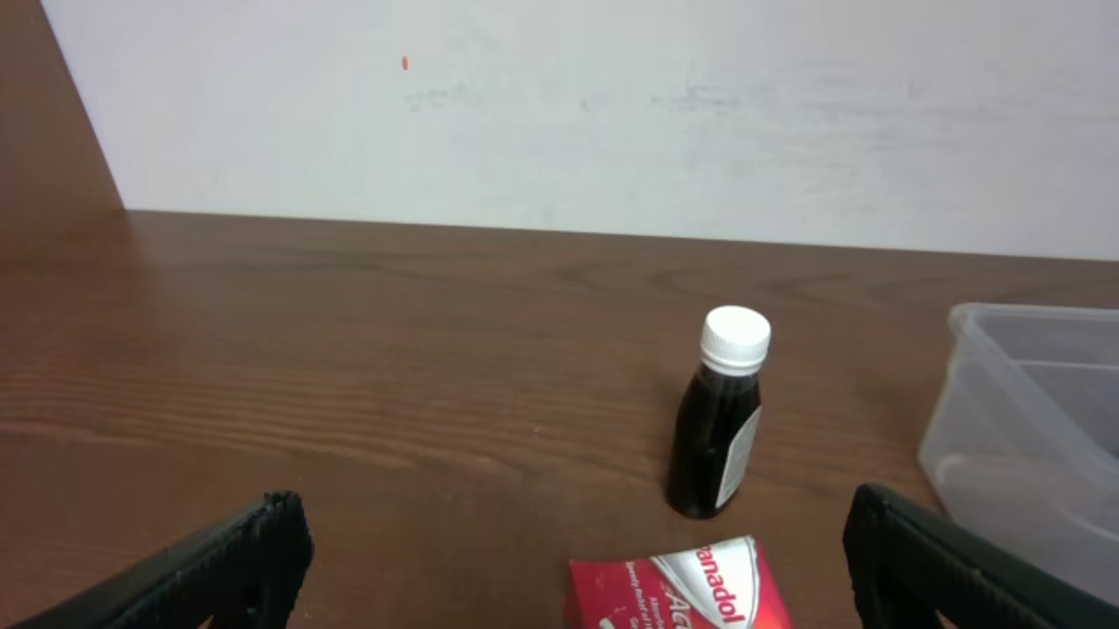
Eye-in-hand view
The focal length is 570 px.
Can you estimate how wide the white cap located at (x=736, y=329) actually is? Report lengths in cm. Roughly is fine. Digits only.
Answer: 3
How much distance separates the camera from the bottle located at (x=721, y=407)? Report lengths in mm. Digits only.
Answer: 268
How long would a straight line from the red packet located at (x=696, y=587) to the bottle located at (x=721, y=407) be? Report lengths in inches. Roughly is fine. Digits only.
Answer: 3
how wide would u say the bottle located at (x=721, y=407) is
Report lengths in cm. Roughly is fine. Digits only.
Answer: 4
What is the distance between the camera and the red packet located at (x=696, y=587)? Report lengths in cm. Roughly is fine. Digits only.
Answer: 23
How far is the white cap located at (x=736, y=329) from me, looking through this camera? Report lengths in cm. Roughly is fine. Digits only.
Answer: 26
